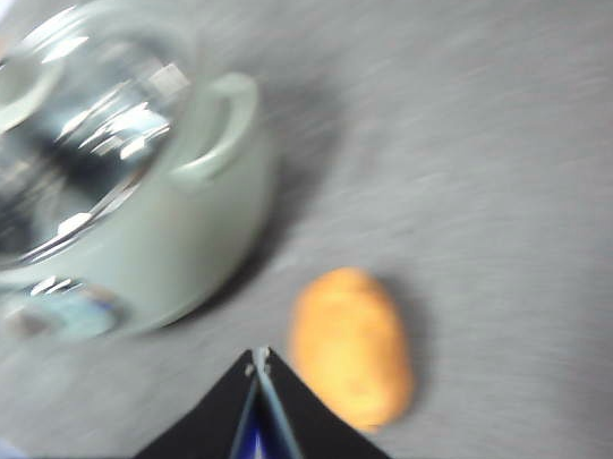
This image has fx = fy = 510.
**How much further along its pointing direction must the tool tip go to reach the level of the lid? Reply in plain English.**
Looking down the gripper's axis, the fingertips are behind the lid by 33.9 centimeters.

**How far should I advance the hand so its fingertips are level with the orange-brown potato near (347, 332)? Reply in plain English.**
Looking down the gripper's axis, the fingertips are behind the orange-brown potato near (347, 332) by 14.2 centimeters.

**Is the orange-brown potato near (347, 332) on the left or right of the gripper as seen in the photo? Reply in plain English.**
To center on the orange-brown potato near (347, 332), the arm must translate right.

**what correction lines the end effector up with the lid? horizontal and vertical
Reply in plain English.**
Lining the jaws up with the lid requires a translation of 17.6 centimeters left and 1.6 centimeters up.

